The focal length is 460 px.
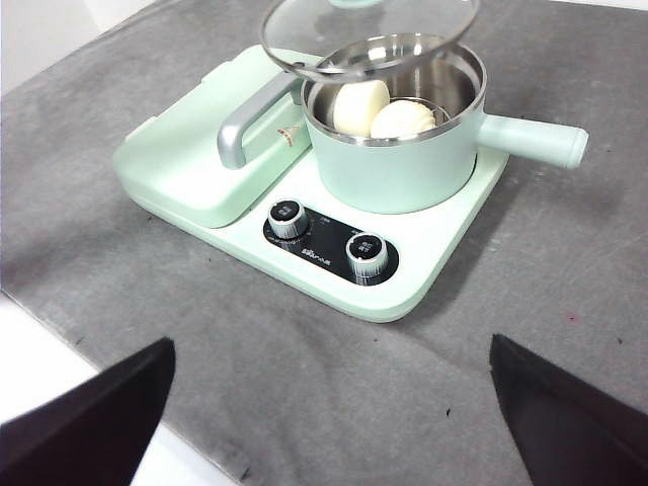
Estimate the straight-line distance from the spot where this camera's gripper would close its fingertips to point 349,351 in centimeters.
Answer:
27.6

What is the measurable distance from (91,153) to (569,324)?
2.048 ft

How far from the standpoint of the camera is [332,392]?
1.218 feet

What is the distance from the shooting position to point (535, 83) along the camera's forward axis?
585 mm

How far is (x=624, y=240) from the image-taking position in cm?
41.9

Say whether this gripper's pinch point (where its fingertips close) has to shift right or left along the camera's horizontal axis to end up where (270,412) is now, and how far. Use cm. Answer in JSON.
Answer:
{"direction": "left", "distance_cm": 5.0}

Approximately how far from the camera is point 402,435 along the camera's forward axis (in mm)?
342

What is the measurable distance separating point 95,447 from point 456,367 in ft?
1.055

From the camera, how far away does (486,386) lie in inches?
14.00

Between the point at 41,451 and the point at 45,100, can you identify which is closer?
the point at 41,451

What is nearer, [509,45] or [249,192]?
[249,192]

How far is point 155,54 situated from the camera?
0.808m

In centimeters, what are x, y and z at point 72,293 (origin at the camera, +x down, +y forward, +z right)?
(5.4, 48.3, -27.3)

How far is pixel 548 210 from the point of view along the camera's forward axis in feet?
1.492

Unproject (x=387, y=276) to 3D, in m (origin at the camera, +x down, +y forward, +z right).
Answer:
(0.029, 0.367, 0.044)

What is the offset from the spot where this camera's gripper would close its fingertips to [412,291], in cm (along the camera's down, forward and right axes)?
(0.9, 23.3, 6.2)

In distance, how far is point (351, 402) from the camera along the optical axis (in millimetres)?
363

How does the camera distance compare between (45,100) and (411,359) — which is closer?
(411,359)

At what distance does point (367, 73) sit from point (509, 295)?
0.225 m

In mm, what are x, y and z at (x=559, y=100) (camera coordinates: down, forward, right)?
(-171, 555, 275)

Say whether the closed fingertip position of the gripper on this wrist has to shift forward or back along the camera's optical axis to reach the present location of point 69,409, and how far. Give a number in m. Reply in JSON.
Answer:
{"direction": "back", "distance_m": 0.038}

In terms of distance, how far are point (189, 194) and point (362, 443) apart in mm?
261

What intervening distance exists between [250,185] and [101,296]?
19.9 cm

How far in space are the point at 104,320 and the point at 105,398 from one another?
0.408 m

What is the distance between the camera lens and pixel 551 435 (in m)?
0.094

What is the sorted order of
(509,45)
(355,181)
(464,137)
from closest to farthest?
(464,137) → (355,181) → (509,45)

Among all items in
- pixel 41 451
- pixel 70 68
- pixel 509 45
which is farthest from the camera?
pixel 70 68
